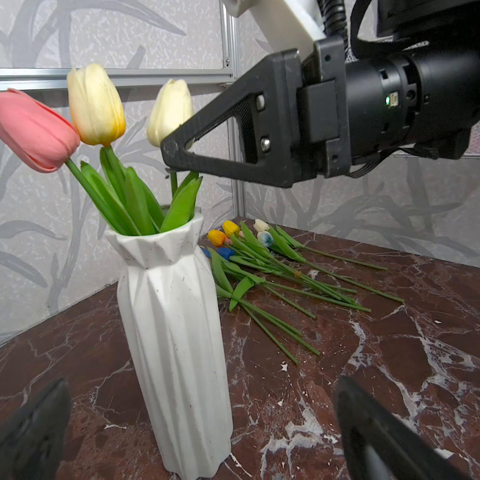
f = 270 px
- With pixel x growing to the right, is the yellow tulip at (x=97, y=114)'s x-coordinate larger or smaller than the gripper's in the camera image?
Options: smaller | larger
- smaller
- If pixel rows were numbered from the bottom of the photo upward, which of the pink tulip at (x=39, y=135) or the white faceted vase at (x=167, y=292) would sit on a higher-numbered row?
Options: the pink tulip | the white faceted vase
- the pink tulip
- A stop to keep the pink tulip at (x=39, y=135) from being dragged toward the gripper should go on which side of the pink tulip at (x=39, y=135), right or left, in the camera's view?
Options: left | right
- right
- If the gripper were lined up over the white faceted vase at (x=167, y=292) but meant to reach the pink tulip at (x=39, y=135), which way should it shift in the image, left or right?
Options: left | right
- left
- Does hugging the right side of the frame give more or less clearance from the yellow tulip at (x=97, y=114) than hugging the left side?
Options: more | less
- more
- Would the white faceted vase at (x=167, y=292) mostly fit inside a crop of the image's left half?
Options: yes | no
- yes
